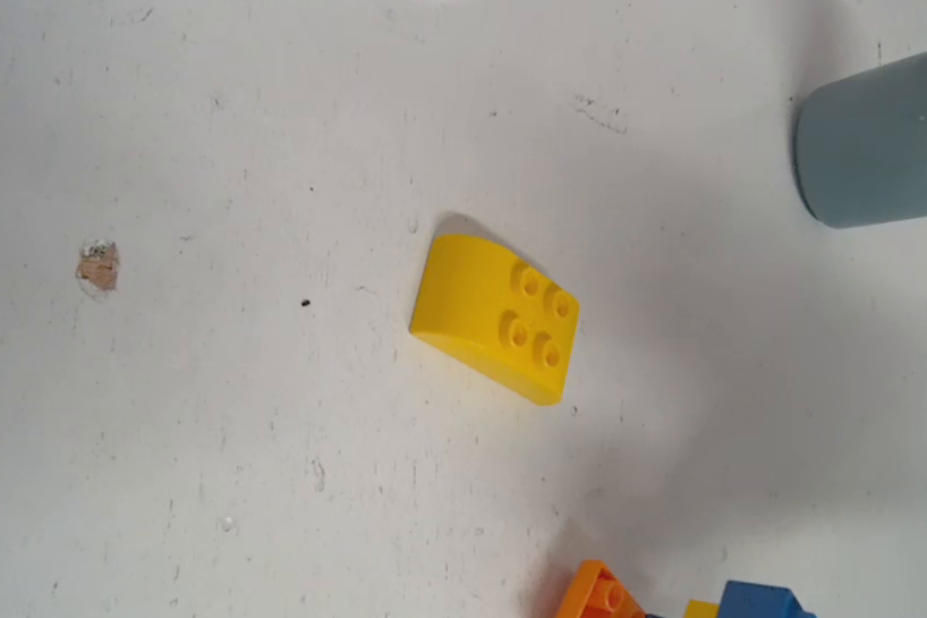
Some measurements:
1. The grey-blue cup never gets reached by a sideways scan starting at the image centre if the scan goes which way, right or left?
left
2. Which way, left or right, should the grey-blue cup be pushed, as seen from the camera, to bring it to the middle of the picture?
left
